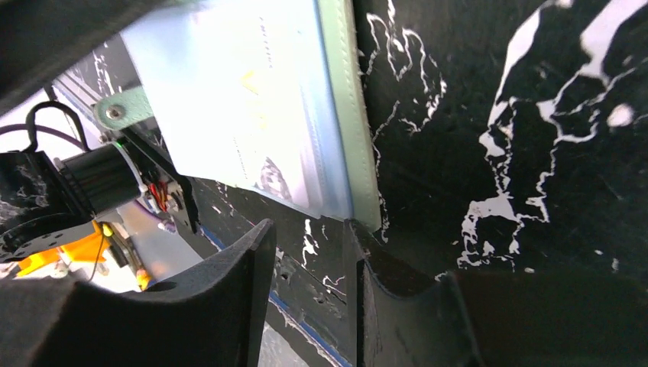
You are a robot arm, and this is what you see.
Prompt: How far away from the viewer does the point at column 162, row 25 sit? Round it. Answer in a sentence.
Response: Seen from the camera, the point at column 162, row 25 lies at a depth of 16 centimeters.

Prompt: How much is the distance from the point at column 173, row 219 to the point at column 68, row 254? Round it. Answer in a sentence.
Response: Going straight from the point at column 173, row 219 to the point at column 68, row 254 covers 57 centimeters.

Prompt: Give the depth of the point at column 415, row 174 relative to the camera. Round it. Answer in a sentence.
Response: The z-distance from the camera to the point at column 415, row 174 is 12 centimeters.

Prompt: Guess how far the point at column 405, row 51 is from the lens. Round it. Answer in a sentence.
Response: The point at column 405, row 51 lies at roughly 10 centimeters from the camera.

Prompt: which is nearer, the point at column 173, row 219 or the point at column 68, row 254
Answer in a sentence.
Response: Of the point at column 173, row 219 and the point at column 68, row 254, the camera is closer to the point at column 173, row 219.

